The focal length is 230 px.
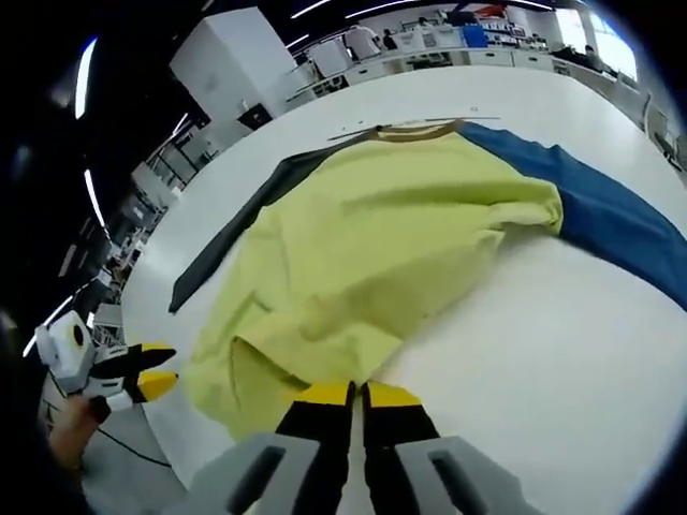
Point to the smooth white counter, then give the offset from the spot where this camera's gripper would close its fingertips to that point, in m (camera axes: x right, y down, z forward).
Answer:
[537, 343], offset (0.091, -0.017, -0.036)

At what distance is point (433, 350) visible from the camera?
0.383 ft

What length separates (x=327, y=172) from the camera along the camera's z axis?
26.4 centimetres

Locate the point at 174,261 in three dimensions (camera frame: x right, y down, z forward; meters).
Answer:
(-0.431, -0.035, 0.415)

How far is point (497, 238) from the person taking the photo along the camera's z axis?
12.0cm

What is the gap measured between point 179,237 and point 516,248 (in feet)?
2.376

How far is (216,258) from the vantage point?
28.0cm

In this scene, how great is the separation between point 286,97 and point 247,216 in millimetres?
2753

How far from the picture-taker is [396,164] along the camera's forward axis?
216 millimetres

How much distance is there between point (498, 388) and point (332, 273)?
0.442 feet

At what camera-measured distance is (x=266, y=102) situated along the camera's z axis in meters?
1.837

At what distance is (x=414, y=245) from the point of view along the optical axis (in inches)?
5.96

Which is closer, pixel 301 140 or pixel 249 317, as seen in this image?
pixel 249 317

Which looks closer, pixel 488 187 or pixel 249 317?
pixel 488 187

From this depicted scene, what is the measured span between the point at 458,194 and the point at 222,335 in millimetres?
249

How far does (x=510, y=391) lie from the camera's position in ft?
0.283

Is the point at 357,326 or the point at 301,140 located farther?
the point at 301,140

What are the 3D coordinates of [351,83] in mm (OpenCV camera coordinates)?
(-26, -1818, 1557)

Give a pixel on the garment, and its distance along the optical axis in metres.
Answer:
(386, 247), 0.161 metres
